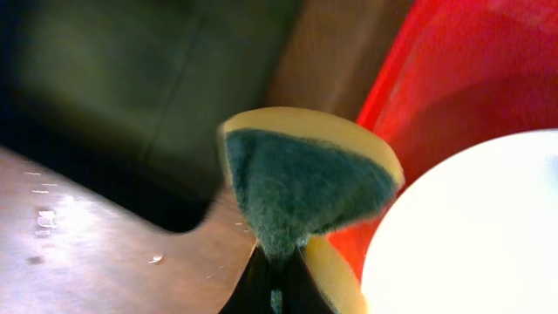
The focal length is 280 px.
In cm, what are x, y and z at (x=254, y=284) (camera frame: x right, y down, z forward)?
(-0.6, 3.0, 6.6)

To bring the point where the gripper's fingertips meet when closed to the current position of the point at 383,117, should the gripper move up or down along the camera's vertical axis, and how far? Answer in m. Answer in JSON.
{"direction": "up", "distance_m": 0.060}

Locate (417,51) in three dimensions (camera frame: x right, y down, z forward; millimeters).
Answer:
(84, -65, 171)

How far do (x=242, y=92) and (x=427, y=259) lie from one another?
165 mm

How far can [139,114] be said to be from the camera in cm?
19.8

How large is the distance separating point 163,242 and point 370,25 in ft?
0.683

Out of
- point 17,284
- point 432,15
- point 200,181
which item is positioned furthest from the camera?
point 17,284

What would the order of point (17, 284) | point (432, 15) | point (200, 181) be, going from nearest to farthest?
point (432, 15) < point (200, 181) < point (17, 284)

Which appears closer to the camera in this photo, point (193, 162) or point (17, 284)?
point (193, 162)

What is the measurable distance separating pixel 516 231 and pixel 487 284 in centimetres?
4.0

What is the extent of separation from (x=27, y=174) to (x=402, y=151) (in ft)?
0.914

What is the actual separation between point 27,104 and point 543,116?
34.7cm

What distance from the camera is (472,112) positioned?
173 mm

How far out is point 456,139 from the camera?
0.176 meters

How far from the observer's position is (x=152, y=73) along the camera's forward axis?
192mm

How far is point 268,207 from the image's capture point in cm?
7.9

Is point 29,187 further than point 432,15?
Yes

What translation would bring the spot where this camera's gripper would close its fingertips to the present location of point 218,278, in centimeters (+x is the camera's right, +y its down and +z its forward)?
(-4.5, 5.7, 11.7)

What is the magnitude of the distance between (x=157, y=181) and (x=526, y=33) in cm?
25.2

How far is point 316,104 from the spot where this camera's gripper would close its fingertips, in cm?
11.6

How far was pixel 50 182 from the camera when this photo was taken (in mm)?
217

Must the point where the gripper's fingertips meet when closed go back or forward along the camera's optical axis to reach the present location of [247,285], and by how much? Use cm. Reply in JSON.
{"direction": "back", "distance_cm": 3.0}

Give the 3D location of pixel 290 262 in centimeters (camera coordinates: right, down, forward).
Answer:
(0.3, 2.8, 7.6)

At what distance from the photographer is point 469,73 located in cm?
17.0

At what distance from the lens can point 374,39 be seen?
175 millimetres

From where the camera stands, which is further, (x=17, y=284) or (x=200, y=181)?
(x=17, y=284)

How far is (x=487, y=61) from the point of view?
16.8 centimetres
